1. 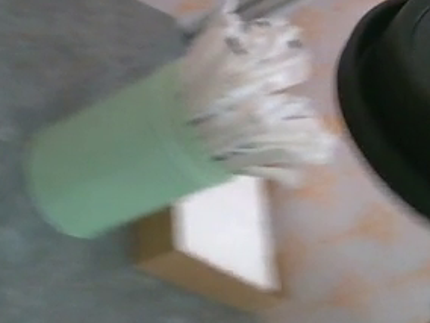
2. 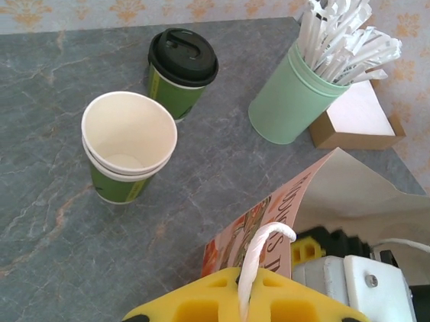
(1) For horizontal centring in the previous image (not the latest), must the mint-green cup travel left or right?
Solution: right
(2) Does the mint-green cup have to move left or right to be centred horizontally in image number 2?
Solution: left
